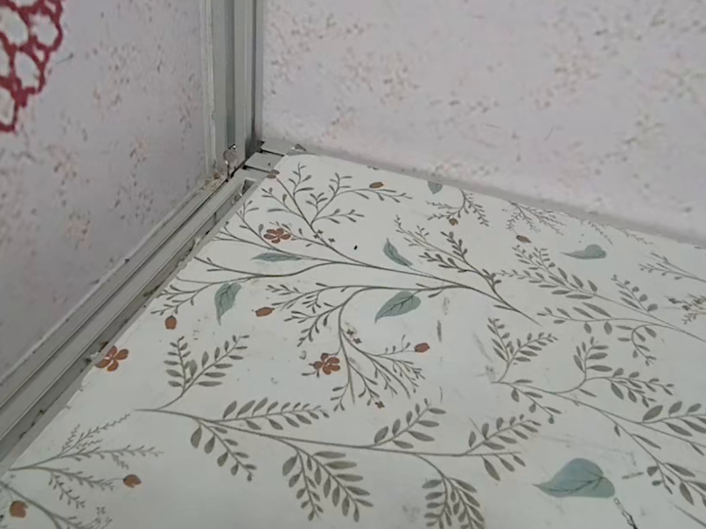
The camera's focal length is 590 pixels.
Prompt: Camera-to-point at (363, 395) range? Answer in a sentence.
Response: The camera is separated from the point at (363, 395) by 28.0 cm.

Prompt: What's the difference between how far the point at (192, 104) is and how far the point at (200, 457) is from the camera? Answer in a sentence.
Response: How much farther the point at (192, 104) is than the point at (200, 457) from the camera: 21.6 cm.

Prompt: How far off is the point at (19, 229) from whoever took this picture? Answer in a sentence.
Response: Relative to the camera, the point at (19, 229) sits at a depth of 30.9 cm.

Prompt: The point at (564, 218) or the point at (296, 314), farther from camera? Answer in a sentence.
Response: Between the point at (564, 218) and the point at (296, 314), the more distant from the lens is the point at (564, 218).

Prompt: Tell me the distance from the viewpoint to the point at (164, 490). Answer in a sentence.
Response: The image puts the point at (164, 490) at a depth of 22.8 cm.

